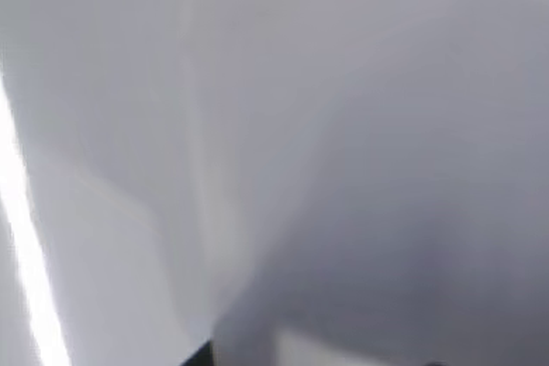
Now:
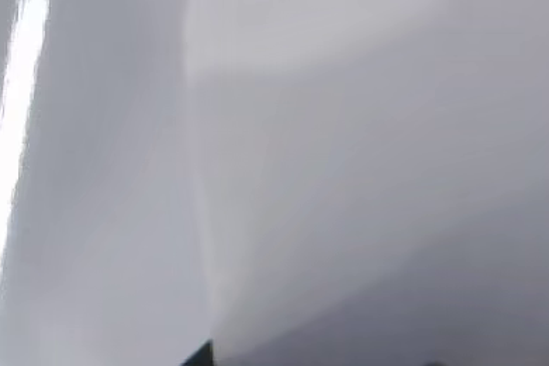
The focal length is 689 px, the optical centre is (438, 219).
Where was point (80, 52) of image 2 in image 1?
out of view
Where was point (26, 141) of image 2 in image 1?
out of view
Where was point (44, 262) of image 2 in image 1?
out of view
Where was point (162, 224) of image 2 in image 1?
out of view
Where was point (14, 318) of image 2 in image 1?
out of view
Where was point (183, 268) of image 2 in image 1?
out of view
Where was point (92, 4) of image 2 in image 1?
out of view
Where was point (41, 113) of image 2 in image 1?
out of view
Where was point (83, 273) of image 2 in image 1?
out of view
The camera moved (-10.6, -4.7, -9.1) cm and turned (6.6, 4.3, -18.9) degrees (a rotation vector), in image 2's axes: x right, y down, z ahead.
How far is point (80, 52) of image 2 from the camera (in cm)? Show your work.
In image 1: out of view, so can't triangulate
Depth ≈ 23.3 cm
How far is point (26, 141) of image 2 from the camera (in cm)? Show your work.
In image 1: out of view, so can't triangulate
Depth ≈ 24.1 cm
